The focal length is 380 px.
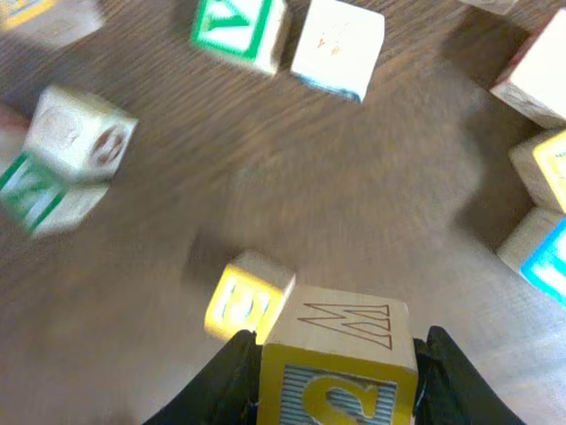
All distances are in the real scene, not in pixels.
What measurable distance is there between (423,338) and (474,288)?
0.120ft

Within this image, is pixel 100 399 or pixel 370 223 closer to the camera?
pixel 370 223

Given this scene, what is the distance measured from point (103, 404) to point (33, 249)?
0.104m

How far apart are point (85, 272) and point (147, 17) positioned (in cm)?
14.9

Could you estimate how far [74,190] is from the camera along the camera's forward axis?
202 mm

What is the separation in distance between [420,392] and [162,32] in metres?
0.205

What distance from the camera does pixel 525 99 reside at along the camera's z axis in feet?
0.486

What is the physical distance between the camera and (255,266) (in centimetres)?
19.1

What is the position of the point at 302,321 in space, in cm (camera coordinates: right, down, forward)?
(0.5, 2.5, 8.7)

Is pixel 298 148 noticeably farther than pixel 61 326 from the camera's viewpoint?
No

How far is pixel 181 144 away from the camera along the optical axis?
211 mm

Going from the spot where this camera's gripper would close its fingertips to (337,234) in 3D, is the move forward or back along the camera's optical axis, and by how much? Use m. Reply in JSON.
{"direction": "forward", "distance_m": 0.102}

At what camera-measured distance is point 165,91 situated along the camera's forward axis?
209mm

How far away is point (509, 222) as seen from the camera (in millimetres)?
175

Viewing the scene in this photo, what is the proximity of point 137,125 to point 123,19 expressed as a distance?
5.6cm

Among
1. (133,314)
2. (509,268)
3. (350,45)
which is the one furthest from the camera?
(133,314)

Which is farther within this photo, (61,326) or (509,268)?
(61,326)

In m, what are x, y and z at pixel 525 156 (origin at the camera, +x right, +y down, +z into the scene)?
(0.103, -0.024, 0.153)

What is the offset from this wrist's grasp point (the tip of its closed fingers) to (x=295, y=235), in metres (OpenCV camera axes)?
(-0.001, -0.022, 0.108)

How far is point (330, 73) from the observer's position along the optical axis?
0.514 ft

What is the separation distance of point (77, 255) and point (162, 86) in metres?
0.112

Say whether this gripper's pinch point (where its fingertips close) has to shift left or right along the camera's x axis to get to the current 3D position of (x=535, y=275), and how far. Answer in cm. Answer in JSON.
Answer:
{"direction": "right", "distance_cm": 9.5}

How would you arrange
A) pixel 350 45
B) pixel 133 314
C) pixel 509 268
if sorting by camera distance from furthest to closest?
pixel 133 314 → pixel 509 268 → pixel 350 45

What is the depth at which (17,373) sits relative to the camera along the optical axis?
0.260m

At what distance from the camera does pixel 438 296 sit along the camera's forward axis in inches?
7.42

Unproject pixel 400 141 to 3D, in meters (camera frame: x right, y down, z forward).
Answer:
(0.058, -0.035, 0.183)

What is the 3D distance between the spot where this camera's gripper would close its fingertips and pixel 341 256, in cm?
10.7
